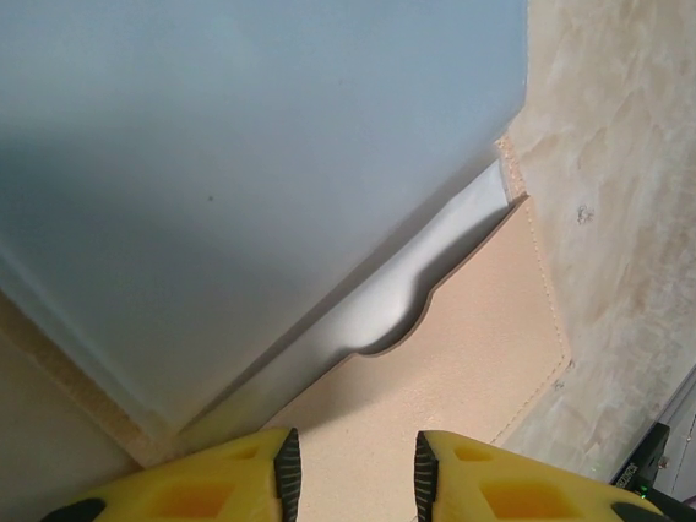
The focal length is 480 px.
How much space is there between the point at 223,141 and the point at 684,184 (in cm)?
28.2

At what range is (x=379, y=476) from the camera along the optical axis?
12.2cm

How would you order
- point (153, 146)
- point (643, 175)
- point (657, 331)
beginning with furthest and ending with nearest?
1. point (657, 331)
2. point (643, 175)
3. point (153, 146)

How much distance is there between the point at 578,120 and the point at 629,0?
4.4cm

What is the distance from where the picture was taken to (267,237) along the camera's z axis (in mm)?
82

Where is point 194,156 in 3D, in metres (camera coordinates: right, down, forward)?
(-0.022, -0.015, 0.070)

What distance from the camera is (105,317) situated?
0.219 feet

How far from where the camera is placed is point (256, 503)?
0.063 meters

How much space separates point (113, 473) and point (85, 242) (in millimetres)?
37

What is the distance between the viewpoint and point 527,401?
0.594ft

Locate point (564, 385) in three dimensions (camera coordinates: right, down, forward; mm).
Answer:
(96, 55, 210)

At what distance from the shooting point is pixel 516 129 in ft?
0.422

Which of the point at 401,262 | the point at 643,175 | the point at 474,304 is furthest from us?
the point at 643,175

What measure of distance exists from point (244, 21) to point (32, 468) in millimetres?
69

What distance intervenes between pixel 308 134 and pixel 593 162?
129 millimetres

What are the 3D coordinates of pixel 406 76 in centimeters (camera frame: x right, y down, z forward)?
(1.1, -3.6, 9.5)

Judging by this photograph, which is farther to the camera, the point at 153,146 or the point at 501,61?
the point at 501,61

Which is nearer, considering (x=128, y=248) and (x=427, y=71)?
(x=128, y=248)

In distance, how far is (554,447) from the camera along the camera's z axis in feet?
0.735

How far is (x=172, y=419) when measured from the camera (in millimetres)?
78

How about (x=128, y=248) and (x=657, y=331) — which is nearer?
(x=128, y=248)

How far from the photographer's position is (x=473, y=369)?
145 millimetres
